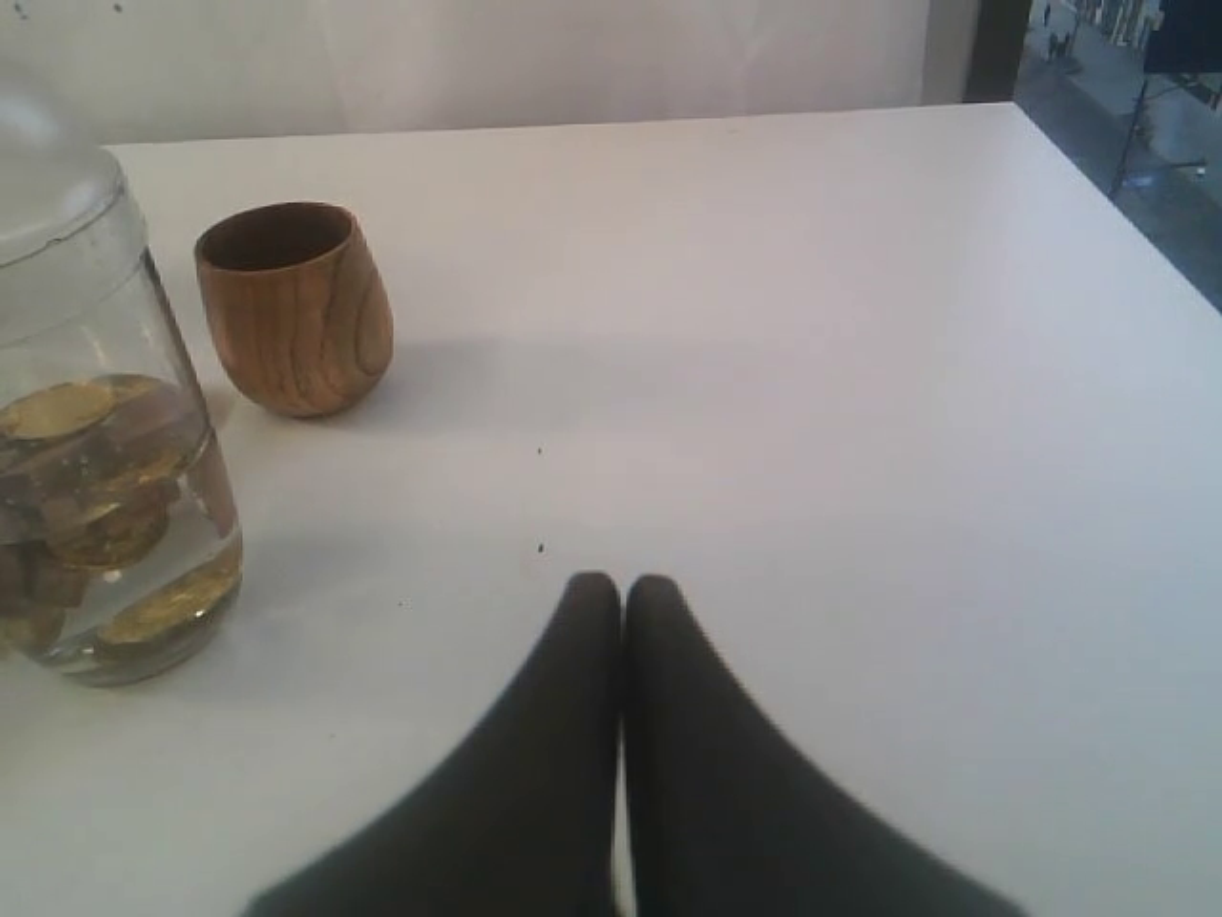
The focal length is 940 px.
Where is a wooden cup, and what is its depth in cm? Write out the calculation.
Position in the image: (294, 295)
Opposite edges: (269, 207), (325, 413)
Span in the image = √((325 - 269)² + (413 - 207)²) = 213 px
Physical span ≈ 9.4 cm
Depth = focal length × physical span / span in the image = 940 × 9.4 / 213 = 41.5 cm
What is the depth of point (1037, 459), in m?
0.38
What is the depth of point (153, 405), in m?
0.28
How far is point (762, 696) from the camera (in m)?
0.30
